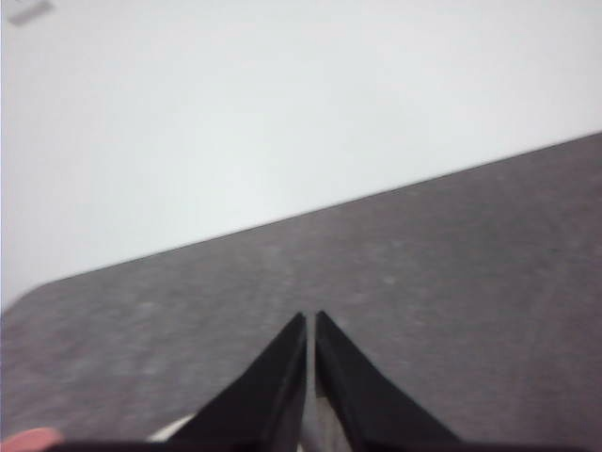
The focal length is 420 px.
Q1. Which one is more distant from the lens: point (545,111) or point (271,193)?
A1. point (271,193)

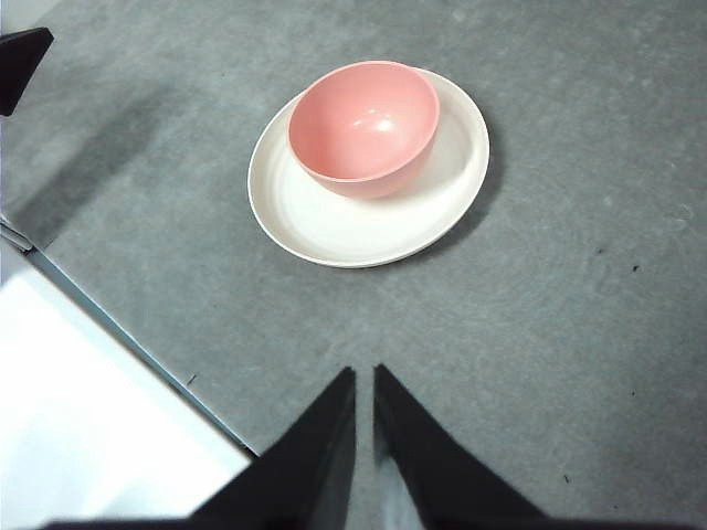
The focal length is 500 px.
Q2. Which one is more distant from the lens: point (80,113) or point (537,200)?
A2. point (80,113)

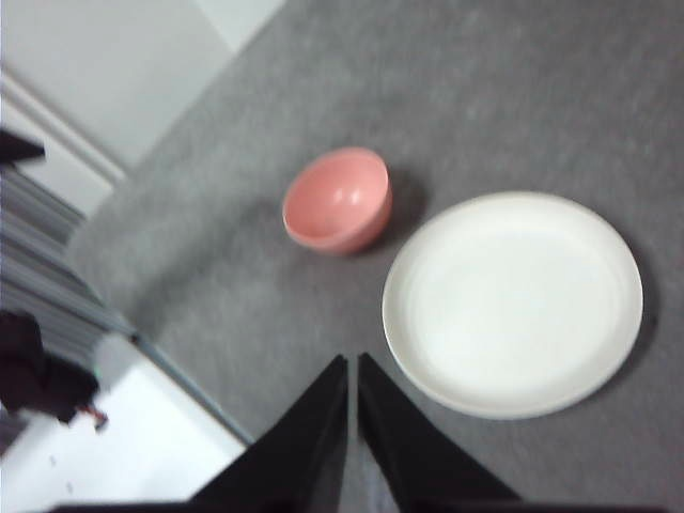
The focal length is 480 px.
Q3. Which one is more distant from the lens: point (527,324) or point (416,83)?
A3. point (416,83)

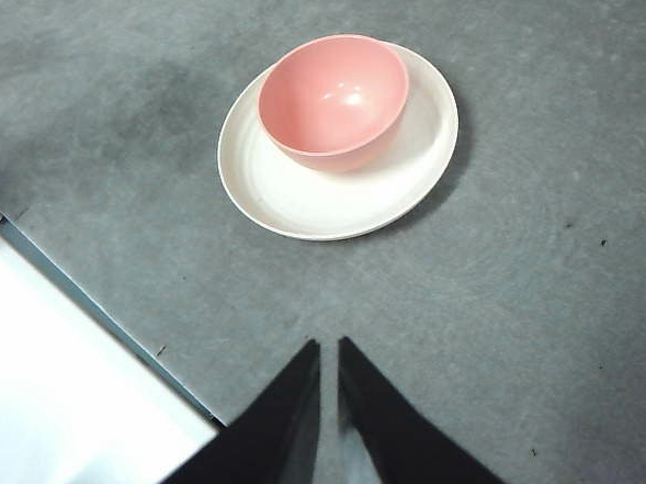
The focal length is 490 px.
Q4. Which one is more distant from the lens: point (30,220) or point (601,403)?
A4. point (30,220)

